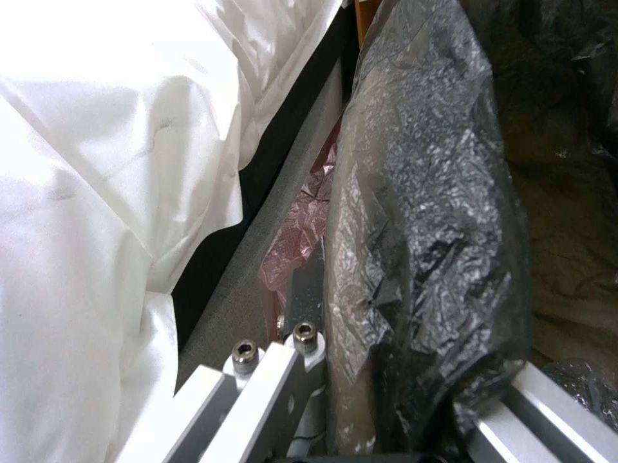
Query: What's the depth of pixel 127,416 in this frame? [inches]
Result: approximately 8 in
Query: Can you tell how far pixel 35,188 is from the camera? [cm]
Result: approximately 18 cm
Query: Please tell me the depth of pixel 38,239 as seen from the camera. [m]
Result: approximately 0.17 m
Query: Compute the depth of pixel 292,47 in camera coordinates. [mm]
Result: approximately 557 mm
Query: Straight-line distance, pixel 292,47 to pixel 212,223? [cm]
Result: approximately 36 cm
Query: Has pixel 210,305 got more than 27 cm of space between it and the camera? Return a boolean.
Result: true
